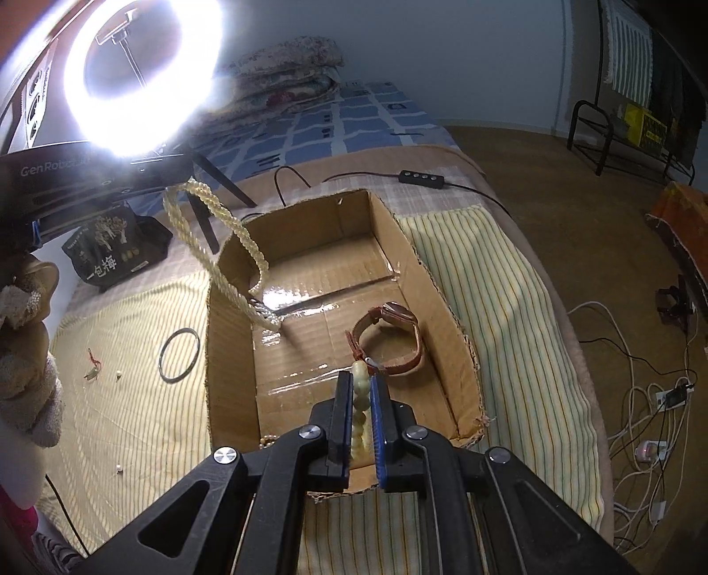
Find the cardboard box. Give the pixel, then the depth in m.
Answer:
(336,310), 0.259 m

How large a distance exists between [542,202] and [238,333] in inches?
44.34

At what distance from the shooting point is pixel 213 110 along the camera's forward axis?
0.76m

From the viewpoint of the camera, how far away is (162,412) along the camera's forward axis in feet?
0.74

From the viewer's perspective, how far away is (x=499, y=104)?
1.15 metres

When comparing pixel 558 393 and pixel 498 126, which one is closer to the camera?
pixel 558 393

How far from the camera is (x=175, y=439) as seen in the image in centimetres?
20.9

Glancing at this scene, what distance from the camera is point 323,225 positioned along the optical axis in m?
0.30

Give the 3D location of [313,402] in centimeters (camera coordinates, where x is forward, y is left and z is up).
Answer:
(21.0, 3.4, -7.7)

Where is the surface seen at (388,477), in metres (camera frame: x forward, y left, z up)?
(0.061, -0.008, -0.045)

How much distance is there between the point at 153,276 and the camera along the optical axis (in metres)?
0.37

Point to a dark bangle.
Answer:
(178, 355)

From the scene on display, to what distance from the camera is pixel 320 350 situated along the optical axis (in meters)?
0.24

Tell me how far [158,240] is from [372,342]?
417 mm

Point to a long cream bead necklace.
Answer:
[214,274]

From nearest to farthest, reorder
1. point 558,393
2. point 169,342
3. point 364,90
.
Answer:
point 558,393, point 169,342, point 364,90

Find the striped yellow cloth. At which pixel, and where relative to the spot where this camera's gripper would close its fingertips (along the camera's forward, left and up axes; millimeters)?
(495, 283), offset (117, -137, 60)

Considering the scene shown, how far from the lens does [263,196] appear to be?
429mm

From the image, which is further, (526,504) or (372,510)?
(372,510)

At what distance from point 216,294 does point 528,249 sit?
0.36 m

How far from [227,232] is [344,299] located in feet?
0.84

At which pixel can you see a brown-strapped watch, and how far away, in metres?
[389,336], 0.234 metres
